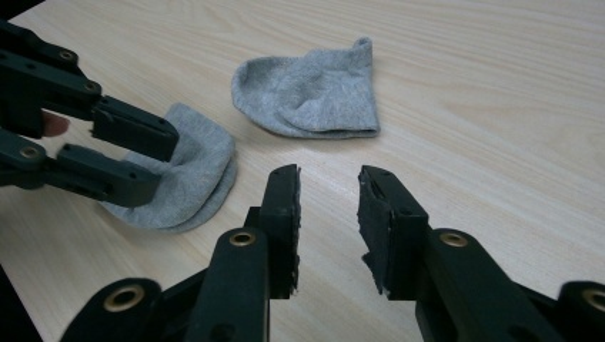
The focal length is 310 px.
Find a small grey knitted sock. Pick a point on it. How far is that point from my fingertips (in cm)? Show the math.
Where the fingertips would meet: at (326, 188), depth ~ 11.2 cm
Small grey knitted sock: at (306, 96), depth ~ 20.8 cm
Ahead = object depth - fingertip depth = 20.8 - 11.2 = 9.6 cm
Right of the fingertips ~ -0.6 cm
Down from the fingertips ~ -5.6 cm
Distance = sqrt(ahead**2 + right**2 + down**2) = sqrt(9.6**2 + (-0.6)**2 + (-5.6)**2) = 11.1 cm
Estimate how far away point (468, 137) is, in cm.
18.3
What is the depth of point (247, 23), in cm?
29.1
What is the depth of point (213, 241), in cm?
17.0
